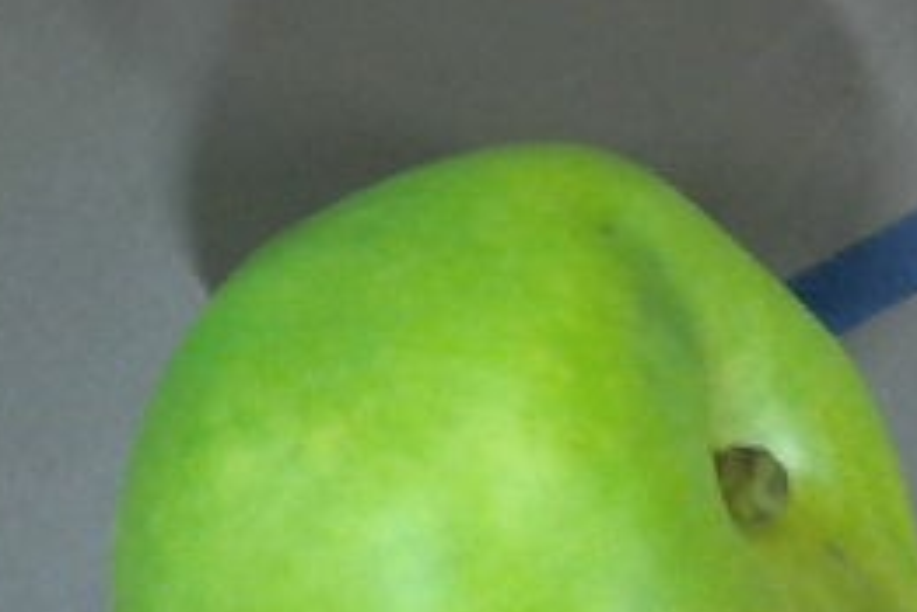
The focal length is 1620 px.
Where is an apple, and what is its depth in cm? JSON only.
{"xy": [530, 606], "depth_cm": 13.4}
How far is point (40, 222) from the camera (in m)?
0.200
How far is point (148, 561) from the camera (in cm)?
15.1
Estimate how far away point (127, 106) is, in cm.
19.4
